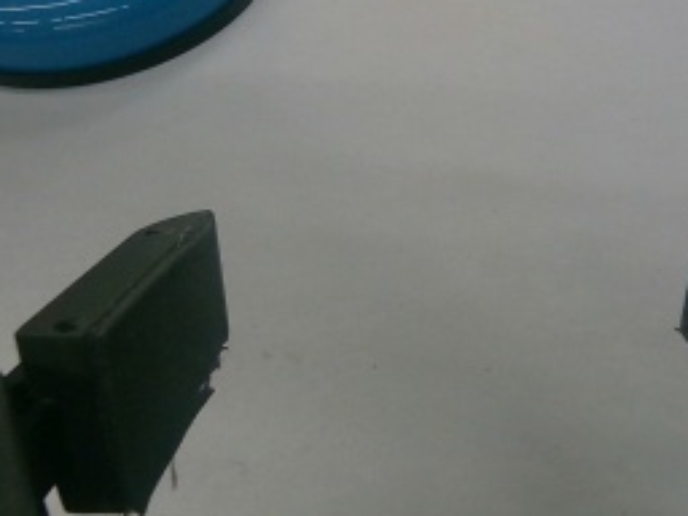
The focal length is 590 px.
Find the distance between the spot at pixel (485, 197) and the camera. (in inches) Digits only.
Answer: 6.7
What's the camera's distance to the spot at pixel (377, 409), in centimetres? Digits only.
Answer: 14.2
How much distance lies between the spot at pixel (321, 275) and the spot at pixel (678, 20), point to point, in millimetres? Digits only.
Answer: 163
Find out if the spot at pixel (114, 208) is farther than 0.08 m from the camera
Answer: yep
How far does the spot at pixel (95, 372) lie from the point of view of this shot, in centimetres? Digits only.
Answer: 6.9
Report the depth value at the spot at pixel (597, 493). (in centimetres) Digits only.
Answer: 12.4
